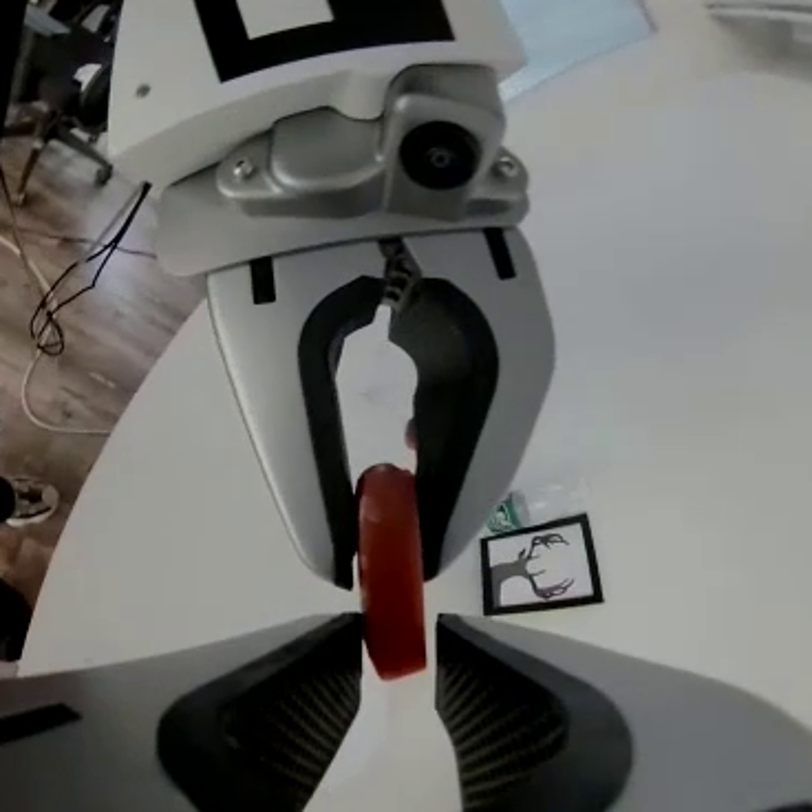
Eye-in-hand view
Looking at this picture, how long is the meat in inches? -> 2.3
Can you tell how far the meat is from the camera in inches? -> 3.3
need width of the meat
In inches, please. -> 0.7
